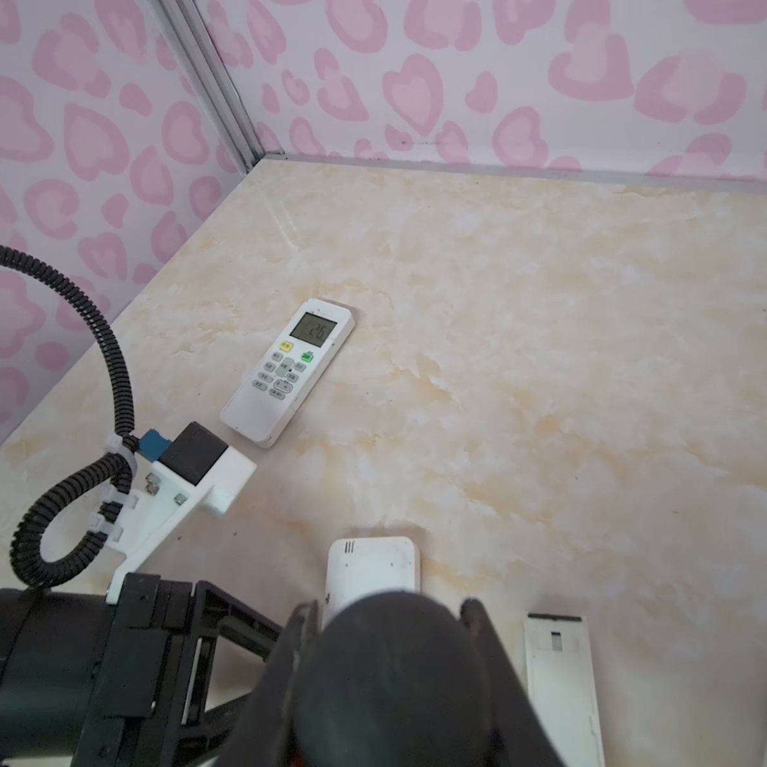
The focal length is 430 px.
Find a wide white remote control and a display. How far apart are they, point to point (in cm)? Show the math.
Wide white remote control: pixel (277, 385), depth ≈ 35.0 cm
Display: pixel (315, 328), depth ≈ 37.3 cm
Offset in the image plane ≈ 5.3 cm
Depth offset = 37.3 − 35.0 = 2.3 cm
Distance = √(offset in the image plane² + depth offset²) = √(5.3² + 2.3²) = 5.8 cm
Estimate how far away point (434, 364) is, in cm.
33.8
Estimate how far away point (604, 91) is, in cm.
37.3
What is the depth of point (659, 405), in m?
0.273
